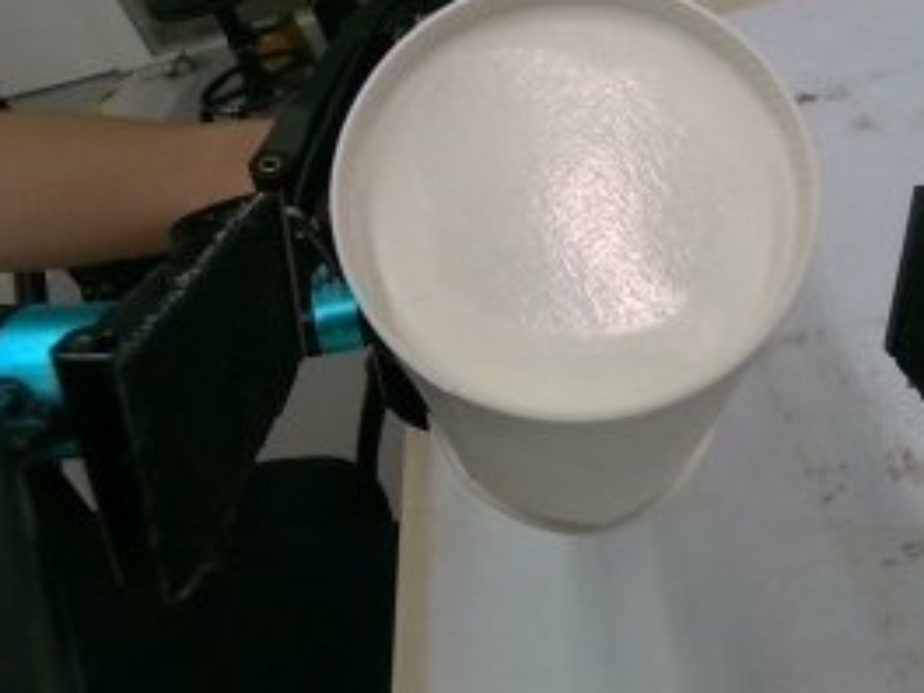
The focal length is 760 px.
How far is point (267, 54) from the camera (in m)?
2.343
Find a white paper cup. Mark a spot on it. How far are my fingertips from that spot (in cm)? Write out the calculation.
Where the fingertips would meet: pixel (595, 316), depth ~ 11.2 cm
White paper cup: pixel (575, 194), depth ~ 9.5 cm
Forward = object depth - fingertip depth = 9.5 - 11.2 = -1.7 cm
Right of the fingertips ~ -0.4 cm
Down from the fingertips ~ -1.6 cm
Distance = sqrt(forward**2 + right**2 + down**2) = sqrt((-1.7)**2 + (-0.4)**2 + (-1.6)**2) = 2.4 cm
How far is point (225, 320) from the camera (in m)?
0.084
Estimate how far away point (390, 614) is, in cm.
43.0
